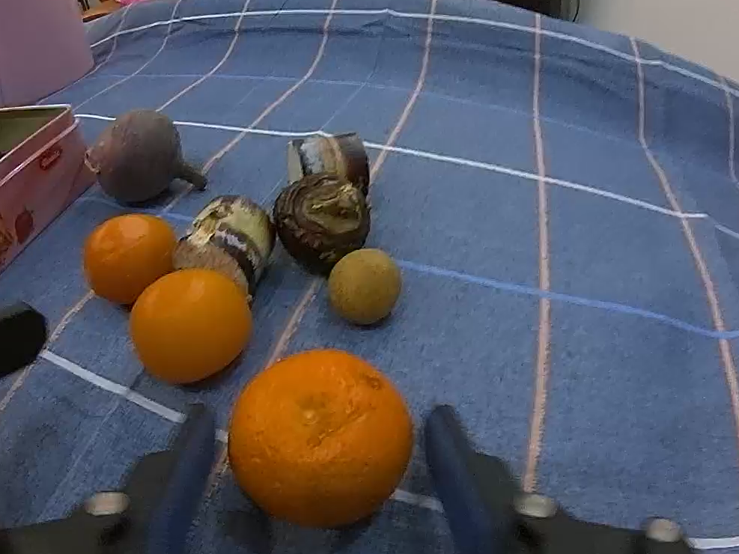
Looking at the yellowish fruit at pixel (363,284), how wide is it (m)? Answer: That'd be about 0.024 m.
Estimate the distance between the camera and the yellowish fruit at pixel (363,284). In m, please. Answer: I'd say 0.153 m.
